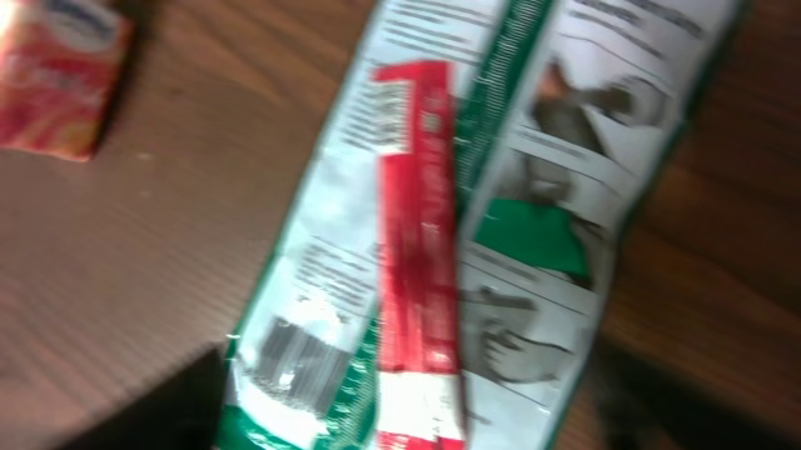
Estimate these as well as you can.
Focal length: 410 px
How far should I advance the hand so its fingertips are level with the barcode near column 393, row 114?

91 millimetres

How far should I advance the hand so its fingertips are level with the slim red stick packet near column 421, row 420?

39 millimetres

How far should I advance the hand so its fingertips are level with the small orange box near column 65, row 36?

112 millimetres

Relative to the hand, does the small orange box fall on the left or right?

left

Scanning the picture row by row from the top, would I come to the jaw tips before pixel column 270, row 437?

yes

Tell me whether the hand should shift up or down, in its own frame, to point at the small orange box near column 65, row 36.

up

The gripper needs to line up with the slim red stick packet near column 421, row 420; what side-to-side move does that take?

right by 9 millimetres

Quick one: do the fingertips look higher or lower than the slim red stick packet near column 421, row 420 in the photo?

higher

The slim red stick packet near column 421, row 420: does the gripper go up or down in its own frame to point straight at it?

down

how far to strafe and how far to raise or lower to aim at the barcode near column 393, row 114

left by 2 millimetres and up by 44 millimetres

